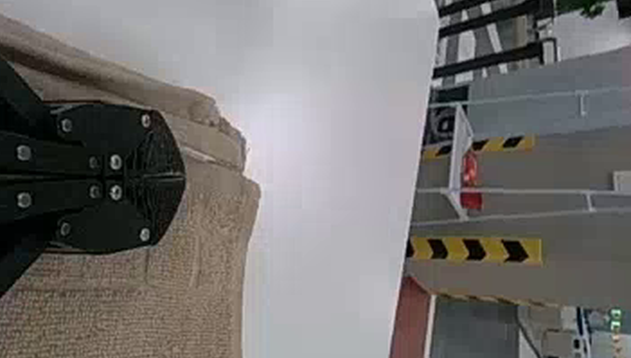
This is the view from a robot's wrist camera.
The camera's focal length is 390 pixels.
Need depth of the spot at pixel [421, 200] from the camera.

Roughly 224.2 centimetres.

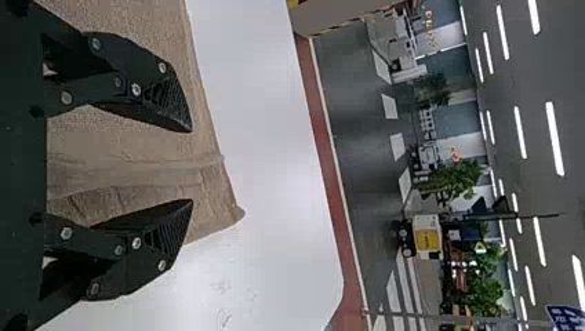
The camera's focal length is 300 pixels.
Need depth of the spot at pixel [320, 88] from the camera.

Roughly 321.9 centimetres.

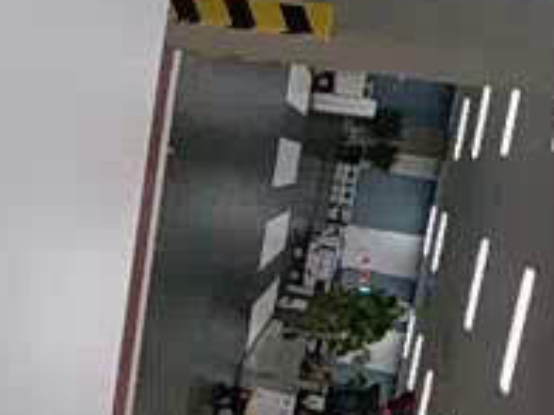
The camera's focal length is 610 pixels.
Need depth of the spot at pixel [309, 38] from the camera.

Roughly 209.5 centimetres.

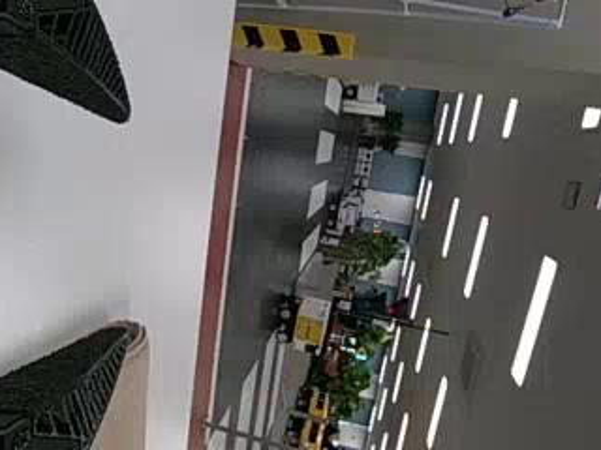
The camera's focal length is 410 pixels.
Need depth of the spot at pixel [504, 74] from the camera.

Roughly 188.4 centimetres.

